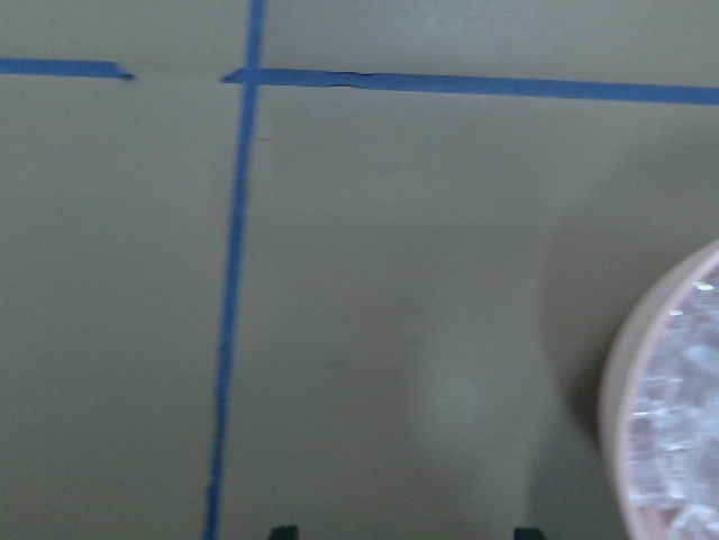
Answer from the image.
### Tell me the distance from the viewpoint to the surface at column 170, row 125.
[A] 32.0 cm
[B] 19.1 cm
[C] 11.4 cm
[A] 32.0 cm

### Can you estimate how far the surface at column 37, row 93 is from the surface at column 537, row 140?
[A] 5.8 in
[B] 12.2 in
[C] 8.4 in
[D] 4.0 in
[B] 12.2 in

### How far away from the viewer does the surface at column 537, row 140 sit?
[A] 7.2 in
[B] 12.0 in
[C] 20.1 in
[B] 12.0 in

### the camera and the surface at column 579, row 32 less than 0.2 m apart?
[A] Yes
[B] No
[B] No

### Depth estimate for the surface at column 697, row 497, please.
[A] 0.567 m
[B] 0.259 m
[B] 0.259 m

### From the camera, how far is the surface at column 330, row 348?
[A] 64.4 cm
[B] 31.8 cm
[B] 31.8 cm

